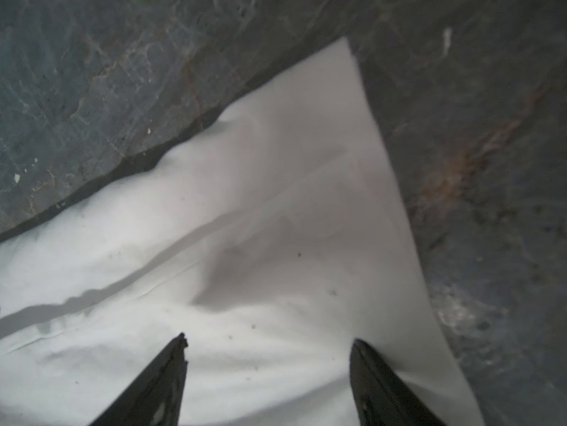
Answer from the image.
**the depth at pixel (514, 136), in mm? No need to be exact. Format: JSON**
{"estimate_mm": 69}

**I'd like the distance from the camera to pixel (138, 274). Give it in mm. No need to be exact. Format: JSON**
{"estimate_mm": 116}

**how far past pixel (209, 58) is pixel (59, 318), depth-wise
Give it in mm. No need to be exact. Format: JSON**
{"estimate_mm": 46}

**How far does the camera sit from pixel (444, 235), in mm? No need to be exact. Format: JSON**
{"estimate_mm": 80}

